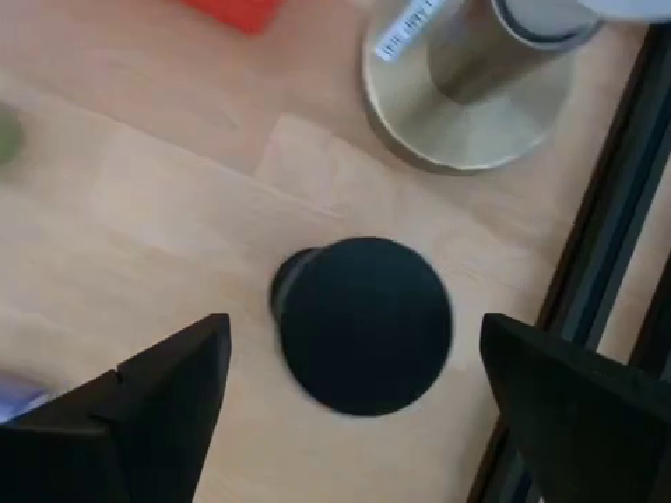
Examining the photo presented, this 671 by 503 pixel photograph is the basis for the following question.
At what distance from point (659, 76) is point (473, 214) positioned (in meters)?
0.107

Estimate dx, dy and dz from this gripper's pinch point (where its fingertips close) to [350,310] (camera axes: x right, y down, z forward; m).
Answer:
(-0.001, -0.005, -0.001)

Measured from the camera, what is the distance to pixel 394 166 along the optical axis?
217 mm

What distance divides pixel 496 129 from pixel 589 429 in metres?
0.157

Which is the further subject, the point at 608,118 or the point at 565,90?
the point at 608,118

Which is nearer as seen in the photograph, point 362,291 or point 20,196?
point 362,291

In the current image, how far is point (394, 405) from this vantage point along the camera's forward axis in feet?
0.361

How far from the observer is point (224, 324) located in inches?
3.96

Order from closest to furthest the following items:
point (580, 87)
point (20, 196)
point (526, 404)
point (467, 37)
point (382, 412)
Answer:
point (526, 404) → point (382, 412) → point (467, 37) → point (20, 196) → point (580, 87)

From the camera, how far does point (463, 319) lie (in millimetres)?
220

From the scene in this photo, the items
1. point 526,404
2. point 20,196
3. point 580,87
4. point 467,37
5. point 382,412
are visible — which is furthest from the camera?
point 580,87

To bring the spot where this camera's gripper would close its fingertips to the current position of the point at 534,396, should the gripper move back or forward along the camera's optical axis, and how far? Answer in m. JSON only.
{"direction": "back", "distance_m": 0.023}

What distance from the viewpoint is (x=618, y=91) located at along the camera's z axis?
0.233 m

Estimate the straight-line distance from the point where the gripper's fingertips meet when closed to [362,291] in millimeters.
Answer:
10

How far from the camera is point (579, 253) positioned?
222mm

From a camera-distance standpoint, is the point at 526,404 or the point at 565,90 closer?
the point at 526,404

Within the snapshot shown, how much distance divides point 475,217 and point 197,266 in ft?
0.438

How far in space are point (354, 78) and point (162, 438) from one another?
18.7 cm

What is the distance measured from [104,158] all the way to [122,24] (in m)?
0.062

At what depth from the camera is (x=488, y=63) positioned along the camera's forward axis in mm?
161

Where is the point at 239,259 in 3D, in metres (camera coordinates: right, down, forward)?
(-0.044, 0.004, 0.207)

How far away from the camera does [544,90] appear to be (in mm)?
206

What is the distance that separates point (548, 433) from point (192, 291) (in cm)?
16.0

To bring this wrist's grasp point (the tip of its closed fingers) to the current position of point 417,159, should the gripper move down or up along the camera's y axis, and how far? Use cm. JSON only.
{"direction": "up", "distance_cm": 6.1}

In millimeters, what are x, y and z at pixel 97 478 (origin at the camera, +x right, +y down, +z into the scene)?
(-29, 27, 52)

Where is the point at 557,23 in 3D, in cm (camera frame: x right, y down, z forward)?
(6.1, -6.3, 12.8)

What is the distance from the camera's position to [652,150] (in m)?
0.221
